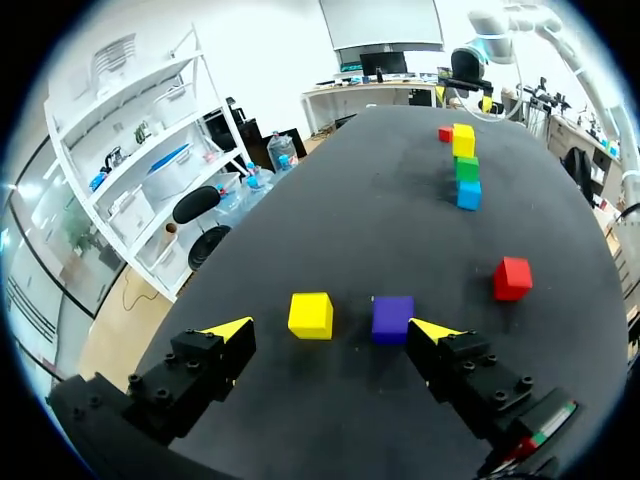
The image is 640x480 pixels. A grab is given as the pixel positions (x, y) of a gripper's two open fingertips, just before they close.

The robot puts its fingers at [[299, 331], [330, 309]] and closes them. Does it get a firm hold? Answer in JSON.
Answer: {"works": false, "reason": "too_narrow"}

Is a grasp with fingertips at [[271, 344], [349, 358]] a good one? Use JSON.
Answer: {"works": false, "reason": "slips"}

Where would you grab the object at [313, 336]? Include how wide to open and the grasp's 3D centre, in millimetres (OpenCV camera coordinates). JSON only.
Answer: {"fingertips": [[297, 288], [337, 359]], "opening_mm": 82, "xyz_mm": [-13, 68, 178]}

